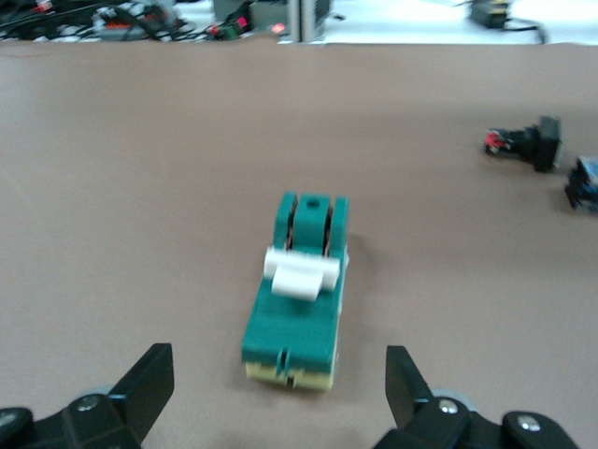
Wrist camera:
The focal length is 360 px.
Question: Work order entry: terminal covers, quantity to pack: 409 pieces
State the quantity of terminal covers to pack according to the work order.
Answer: 409 pieces

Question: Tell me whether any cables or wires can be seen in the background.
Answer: Yes, along the top.

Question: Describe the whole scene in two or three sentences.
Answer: A teal-green device with a white lever and a pale yellow base sits on a brown surface, with black gripper fingers at the bottom corners of the view. Two small dark parts lie off to the right. Cables and other equipment are visible in the background along the top.

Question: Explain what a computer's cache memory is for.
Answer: It keeps frequently used data close to the processor so it can be reached faster.

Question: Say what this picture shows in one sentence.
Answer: It shows a robot gripper's view of a green and white electrical-looking part on a brown surface, with a couple of small dark parts nearby.

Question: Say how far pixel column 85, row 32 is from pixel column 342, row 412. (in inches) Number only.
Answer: 34

